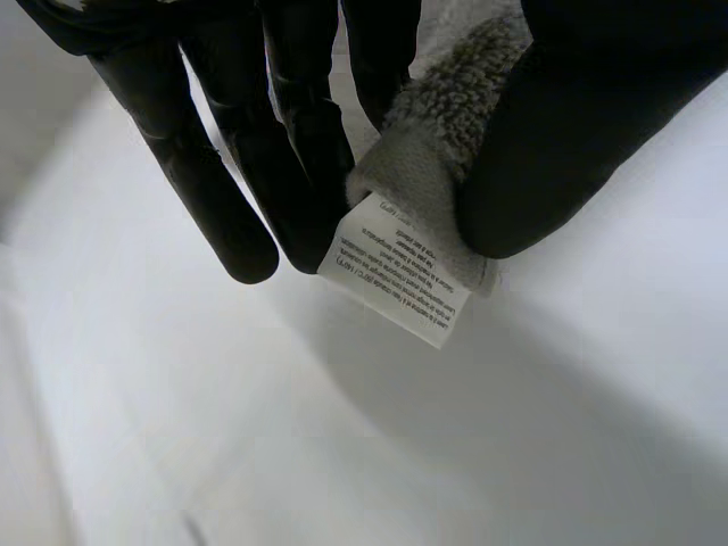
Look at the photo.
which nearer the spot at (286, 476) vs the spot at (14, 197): The spot at (286, 476).
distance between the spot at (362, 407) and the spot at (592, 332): 12 cm.
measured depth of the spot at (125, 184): 47 cm.
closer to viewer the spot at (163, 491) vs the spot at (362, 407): The spot at (362, 407).
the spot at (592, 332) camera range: 19 cm.
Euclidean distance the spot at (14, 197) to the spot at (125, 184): 23 cm.
